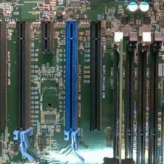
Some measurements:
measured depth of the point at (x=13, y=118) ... 8.6 inches.
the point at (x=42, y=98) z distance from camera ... 8.4 inches.
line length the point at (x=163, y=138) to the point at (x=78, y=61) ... 3.9 inches.
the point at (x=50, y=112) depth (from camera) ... 8.4 inches.
